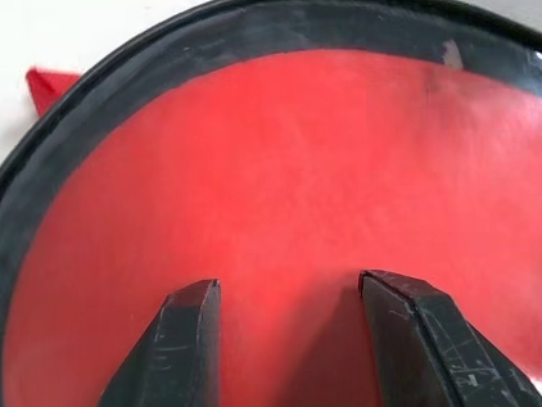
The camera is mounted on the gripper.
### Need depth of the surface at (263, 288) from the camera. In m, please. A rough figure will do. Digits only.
0.10

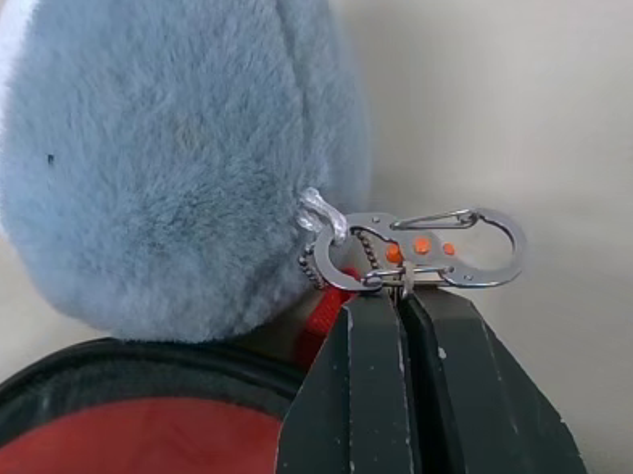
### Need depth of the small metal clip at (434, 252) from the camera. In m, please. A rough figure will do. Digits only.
0.10

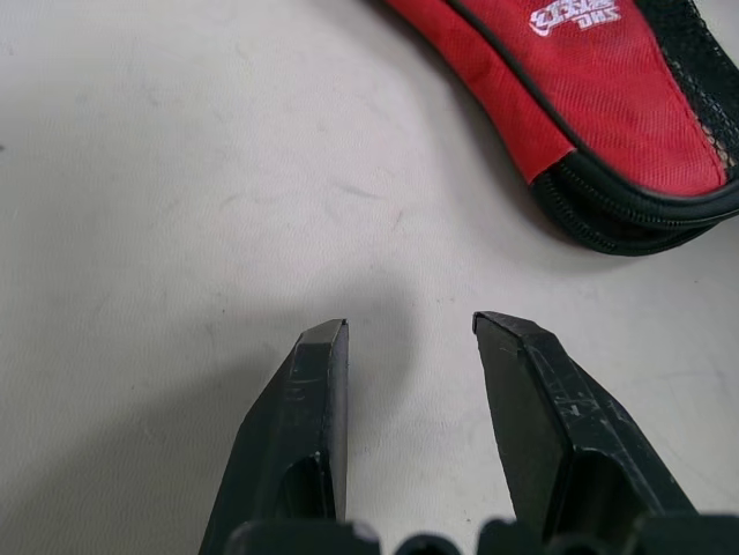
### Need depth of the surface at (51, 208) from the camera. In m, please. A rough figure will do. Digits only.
0.11

